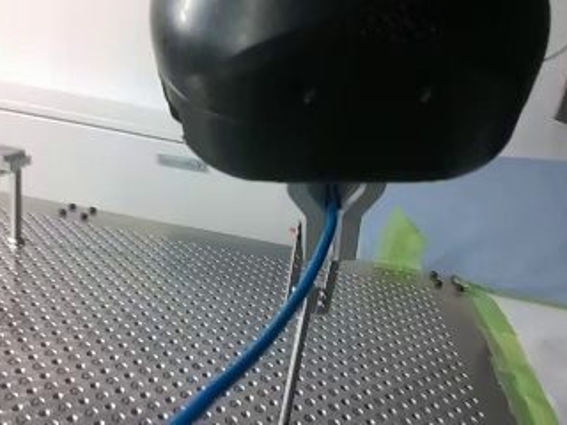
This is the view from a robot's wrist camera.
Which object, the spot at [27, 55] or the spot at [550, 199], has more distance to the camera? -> spot at [27, 55]
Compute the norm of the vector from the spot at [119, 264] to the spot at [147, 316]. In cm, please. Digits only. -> 12
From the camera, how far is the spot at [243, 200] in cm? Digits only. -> 125
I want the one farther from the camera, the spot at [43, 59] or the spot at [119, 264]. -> spot at [43, 59]
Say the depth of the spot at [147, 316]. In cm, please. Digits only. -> 53
